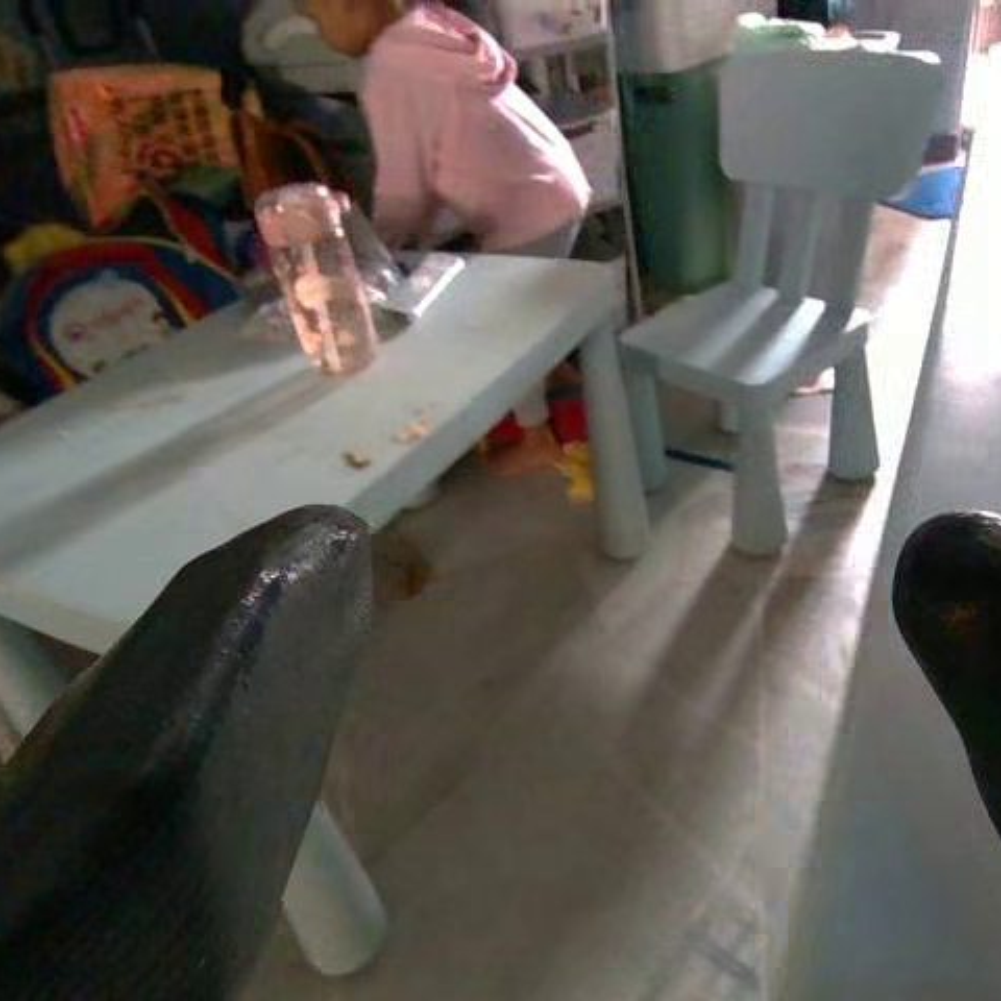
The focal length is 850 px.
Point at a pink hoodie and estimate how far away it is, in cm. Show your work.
Pixel: (466, 144)
Opposite edges: (378, 172), (527, 97)
Span in the image = sqrt((527 - 378)^2 + (172 - 97)^2) = 167 px
Actual span: about 23.1 cm
Depth = focal length * actual span / span in the image = 850 * 23.1 / 167 = 117.6 cm
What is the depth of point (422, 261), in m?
1.070
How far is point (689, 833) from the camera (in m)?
0.880
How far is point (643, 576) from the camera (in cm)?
119.0
